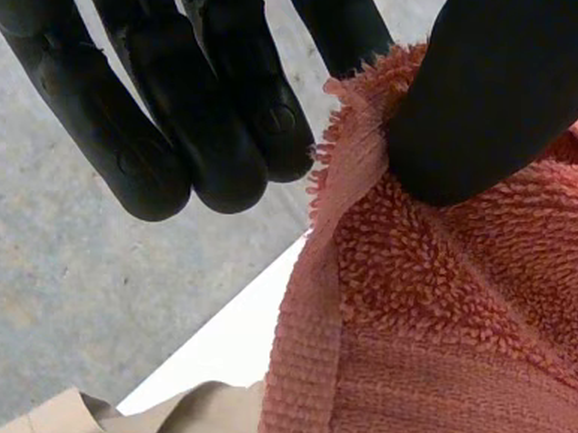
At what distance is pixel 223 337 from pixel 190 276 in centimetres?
8.3

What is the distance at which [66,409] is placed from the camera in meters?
0.38

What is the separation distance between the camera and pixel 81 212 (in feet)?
2.07

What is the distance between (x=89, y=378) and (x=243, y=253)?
0.726ft

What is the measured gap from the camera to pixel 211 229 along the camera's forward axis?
69.2cm

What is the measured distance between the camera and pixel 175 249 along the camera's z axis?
0.68m

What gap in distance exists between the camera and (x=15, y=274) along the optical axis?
0.61 metres

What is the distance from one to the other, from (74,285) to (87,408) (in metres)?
0.25

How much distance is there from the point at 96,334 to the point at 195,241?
14.9cm

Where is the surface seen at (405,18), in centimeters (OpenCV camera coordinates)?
(15.2, -25.9, 76.9)

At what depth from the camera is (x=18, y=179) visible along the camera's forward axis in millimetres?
604

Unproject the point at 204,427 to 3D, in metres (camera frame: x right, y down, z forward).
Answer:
(-0.054, 0.136, 0.377)

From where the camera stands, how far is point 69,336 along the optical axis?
634 millimetres

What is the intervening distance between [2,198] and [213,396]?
34.0cm

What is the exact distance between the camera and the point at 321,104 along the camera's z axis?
0.74 metres

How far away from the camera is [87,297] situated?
639mm

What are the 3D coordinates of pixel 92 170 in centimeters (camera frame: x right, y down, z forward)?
(-21.2, -5.0, 63.3)
